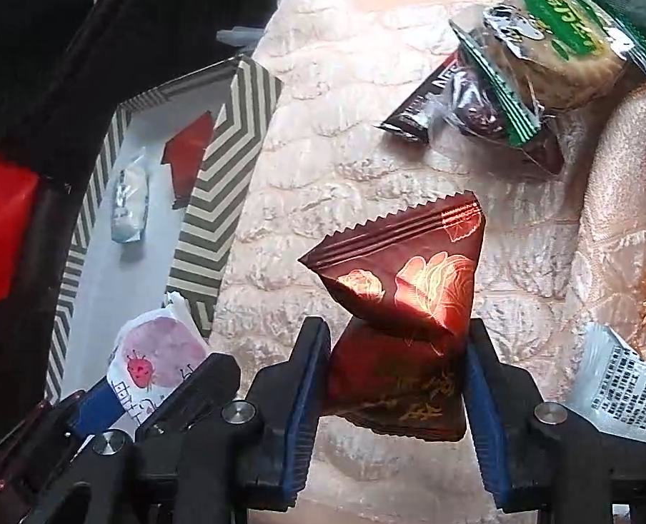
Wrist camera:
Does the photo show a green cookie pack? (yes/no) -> Yes.
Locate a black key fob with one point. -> I don't see a black key fob.
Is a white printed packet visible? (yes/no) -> Yes.
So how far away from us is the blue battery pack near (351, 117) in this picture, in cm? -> I can't spot any blue battery pack.
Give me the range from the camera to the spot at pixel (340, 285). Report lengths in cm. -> Approx. 10.8 cm.
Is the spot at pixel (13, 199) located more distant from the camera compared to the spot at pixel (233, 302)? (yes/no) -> Yes.
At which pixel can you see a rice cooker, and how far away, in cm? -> I can't find the rice cooker in this picture.
